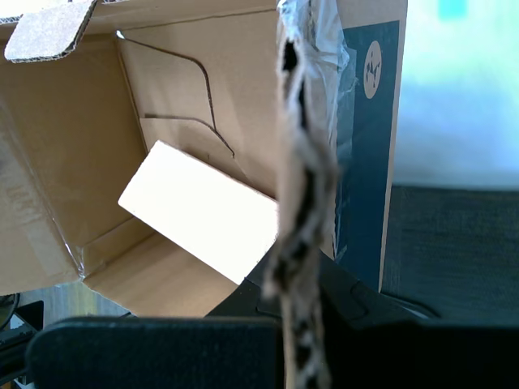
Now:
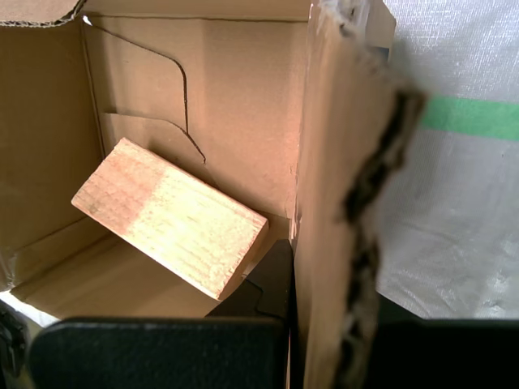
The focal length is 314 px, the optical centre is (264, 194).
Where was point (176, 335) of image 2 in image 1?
on the gripper
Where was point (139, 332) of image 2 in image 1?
on the gripper
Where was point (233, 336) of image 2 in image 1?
on the gripper
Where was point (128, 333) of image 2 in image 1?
on the gripper
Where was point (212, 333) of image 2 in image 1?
on the gripper
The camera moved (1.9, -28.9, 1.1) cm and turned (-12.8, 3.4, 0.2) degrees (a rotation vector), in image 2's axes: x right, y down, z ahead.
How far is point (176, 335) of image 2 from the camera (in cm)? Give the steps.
Match in image 1: it moves with the camera, so can't triangulate
Depth by eye ≈ 3.4 cm
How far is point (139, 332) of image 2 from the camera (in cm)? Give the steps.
Match in image 1: it moves with the camera, so can't triangulate
Depth by eye ≈ 3.4 cm
